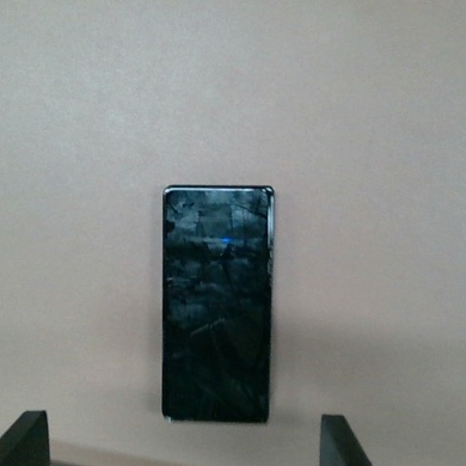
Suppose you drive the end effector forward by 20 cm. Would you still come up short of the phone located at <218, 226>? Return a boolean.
False

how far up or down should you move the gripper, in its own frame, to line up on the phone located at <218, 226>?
Up: 6.4 cm

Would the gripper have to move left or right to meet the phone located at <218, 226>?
Right

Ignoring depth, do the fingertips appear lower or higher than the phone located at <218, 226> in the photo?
Lower

